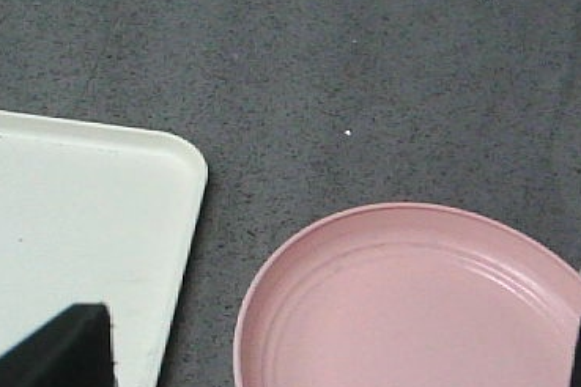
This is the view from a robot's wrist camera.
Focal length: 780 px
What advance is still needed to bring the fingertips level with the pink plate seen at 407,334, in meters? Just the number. 0.243
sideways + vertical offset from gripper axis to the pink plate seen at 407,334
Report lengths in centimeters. right 3.3 and down 15.3
